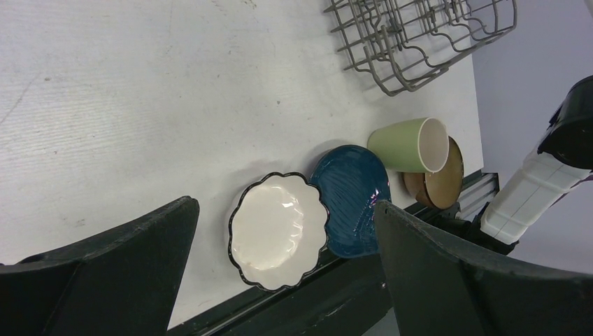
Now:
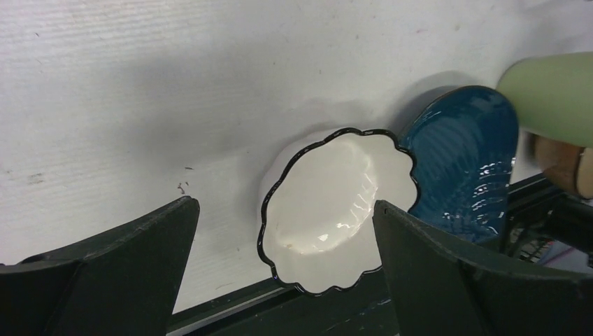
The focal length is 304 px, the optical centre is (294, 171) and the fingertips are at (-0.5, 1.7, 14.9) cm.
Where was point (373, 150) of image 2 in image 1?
[294, 190]
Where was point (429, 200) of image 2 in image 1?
[341, 222]
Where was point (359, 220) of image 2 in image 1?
[295, 242]
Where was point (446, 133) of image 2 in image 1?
[339, 176]
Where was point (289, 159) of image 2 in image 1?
[241, 194]
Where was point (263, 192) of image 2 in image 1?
[227, 219]
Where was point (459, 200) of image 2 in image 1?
[362, 221]
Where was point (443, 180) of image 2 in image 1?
[346, 207]
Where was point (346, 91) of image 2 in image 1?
[271, 155]
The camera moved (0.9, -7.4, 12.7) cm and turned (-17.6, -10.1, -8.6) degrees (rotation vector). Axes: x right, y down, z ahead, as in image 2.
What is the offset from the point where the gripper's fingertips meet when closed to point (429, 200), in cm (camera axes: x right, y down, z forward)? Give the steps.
Same point in image 1: (341, 222)
Lens distortion: small
Without the rotation = (341, 222) rotated by (17.6, 10.1, 8.6) degrees = (396, 139)
Parallax in y = 139 − 200 = -61 px
Pixels from centre = 139 − 171 = -32 px
Depth = (focal length × move down − pixels from centre × move ahead) ÷ parallax = (304 × (-7.4) − (-32) × 12.7) ÷ (-61) = (-2249.6 − (-406.4)) ÷ (-61) = -1843.2 ÷ (-61) = 30.2 cm
Right of the camera = (x − centre x) × depth ÷ focal length = (429 − 294) × 30.2 ÷ 304 = 13.4 cm
Down from the camera = (y − centre y) × depth ÷ focal length = (200 − 171) × 30.2 ÷ 304 = 2.9 cm
From the fingertips = (right, down, depth) − fingertips = (13.4, 2.9, 30.2) − (-0.5, 1.7, 14.9) = (13.9, 1.2, 15.3) cm
Between the fingers? no
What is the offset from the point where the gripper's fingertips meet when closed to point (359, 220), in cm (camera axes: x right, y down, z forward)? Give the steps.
Same point in image 1: (295, 242)
Lens distortion: small
Without the rotation = (295, 242) rotated by (17.6, 10.1, 8.6) degrees = (345, 151)
Parallax in y = 151 − 220 = -69 px
Pixels from centre = 151 − 171 = -20 px
Depth = (focal length × move down − pixels from centre × move ahead) ÷ parallax = (304 × (-7.4) − (-20) × 12.7) ÷ (-69) = (-2249.6 − (-254)) ÷ (-69) = -1995.6 ÷ (-69) = 28.9 cm
Right of the camera = (x − centre x) × depth ÷ focal length = (359 − 294) × 28.9 ÷ 304 = 6.2 cm
Down from the camera = (y − centre y) × depth ÷ focal length = (220 − 171) × 28.9 ÷ 304 = 4.7 cm
From the fingertips = (right, down, depth) − fingertips = (6.2, 4.7, 28.9) − (-0.5, 1.7, 14.9) = (6.7, 3.0, 14.0) cm
Between the fingers? no
